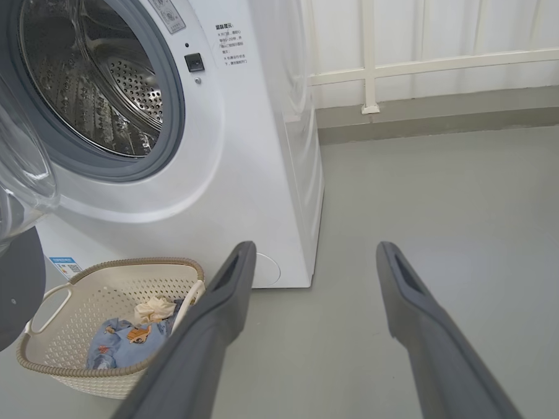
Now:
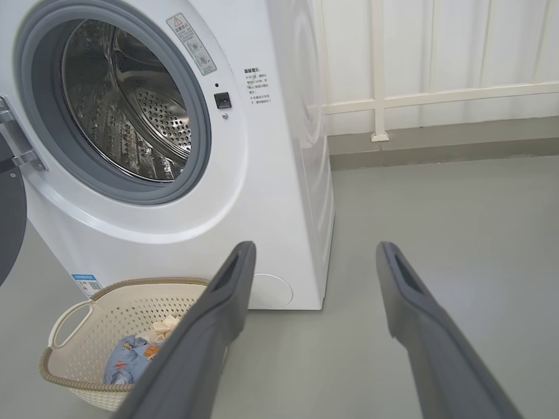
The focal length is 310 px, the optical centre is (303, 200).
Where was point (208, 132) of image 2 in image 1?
[181, 100]
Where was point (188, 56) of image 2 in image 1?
[153, 12]
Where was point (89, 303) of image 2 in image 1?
[67, 286]
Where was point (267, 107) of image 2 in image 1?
[243, 69]
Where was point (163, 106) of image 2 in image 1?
[138, 76]
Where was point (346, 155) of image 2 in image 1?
[335, 128]
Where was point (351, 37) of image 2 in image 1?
[339, 1]
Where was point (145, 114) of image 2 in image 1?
[120, 85]
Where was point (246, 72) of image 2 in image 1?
[217, 28]
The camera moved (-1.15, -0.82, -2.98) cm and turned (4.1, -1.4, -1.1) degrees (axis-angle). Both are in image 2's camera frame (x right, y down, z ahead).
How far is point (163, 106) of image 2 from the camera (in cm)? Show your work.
In image 1: (138, 76)
Lens distortion: small
With the camera's turn undone = (138, 76) rotated by (-4.1, 1.4, 1.1) degrees = (154, 99)
Parallax in x = 154 - 163 = -9 px, too small to triangulate
Depth ≈ 75.6 cm
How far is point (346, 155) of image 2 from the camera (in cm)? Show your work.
In image 1: (335, 128)
Lens distortion: small
With the camera's turn undone = (335, 128) rotated by (-4.1, 1.4, 1.1) degrees = (343, 152)
Parallax in x = 343 - 346 = -3 px, too small to triangulate
Depth ≈ 121.4 cm
